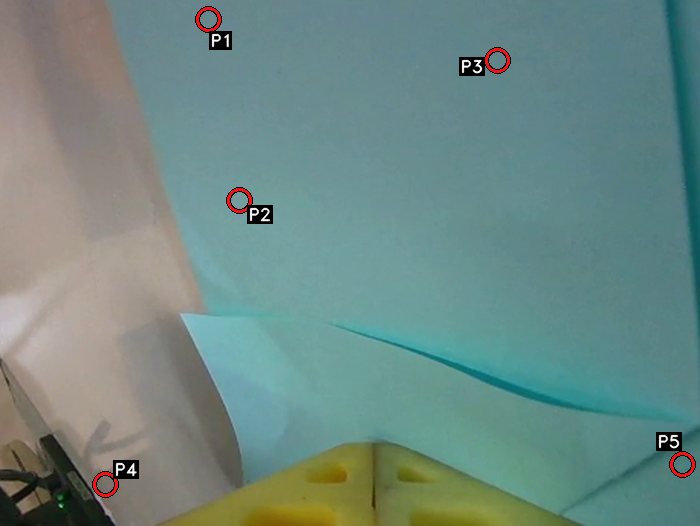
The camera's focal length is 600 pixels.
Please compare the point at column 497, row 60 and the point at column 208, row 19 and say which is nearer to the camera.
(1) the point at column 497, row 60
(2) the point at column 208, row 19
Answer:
(1)
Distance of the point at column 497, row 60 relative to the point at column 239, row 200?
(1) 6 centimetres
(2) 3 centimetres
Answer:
(1)
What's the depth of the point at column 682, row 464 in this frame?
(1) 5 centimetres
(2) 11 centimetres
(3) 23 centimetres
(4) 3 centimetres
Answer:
(1)
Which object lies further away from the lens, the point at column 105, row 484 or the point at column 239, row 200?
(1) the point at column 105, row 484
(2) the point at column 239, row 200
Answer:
(1)
